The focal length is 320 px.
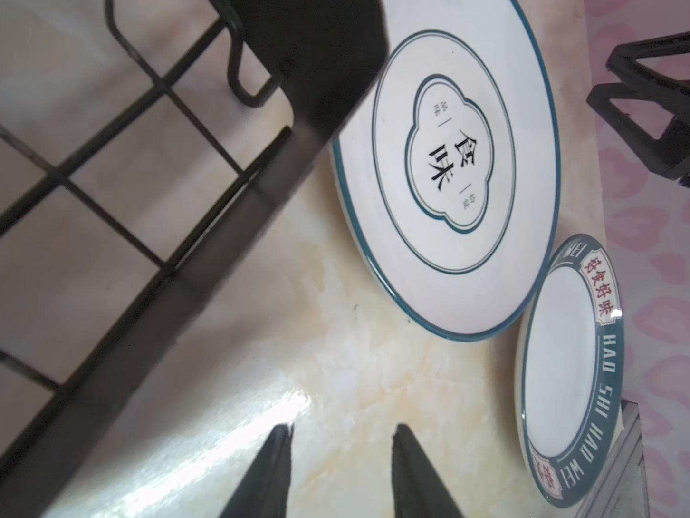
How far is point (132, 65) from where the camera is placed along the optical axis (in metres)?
0.097

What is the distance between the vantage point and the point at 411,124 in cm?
17.9

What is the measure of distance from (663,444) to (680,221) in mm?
276

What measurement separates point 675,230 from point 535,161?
0.877 feet

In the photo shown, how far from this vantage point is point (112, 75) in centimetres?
9.4

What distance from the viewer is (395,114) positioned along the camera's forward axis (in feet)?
0.561

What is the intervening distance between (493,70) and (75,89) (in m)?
0.233

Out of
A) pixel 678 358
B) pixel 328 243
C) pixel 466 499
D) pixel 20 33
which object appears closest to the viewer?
pixel 20 33

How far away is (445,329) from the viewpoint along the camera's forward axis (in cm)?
16.4

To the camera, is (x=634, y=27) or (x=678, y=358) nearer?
(x=634, y=27)

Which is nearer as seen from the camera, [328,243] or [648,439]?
[328,243]

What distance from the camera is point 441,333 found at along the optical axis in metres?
0.159

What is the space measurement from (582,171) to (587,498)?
31.8 cm

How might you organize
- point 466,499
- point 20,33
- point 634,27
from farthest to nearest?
point 634,27 > point 466,499 > point 20,33

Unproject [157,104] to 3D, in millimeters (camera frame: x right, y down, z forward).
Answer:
(-60, -46, 101)

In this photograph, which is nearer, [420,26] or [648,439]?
[420,26]

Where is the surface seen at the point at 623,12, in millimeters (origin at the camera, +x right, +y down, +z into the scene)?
(307, -255, 356)

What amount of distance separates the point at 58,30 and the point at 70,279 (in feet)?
0.215

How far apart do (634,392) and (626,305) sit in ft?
0.377

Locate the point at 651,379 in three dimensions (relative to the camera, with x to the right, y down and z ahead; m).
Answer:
(0.397, 0.146, 0.416)

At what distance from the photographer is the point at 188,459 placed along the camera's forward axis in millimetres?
115

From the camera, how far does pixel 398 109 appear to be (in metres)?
0.172

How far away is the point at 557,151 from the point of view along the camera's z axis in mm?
249
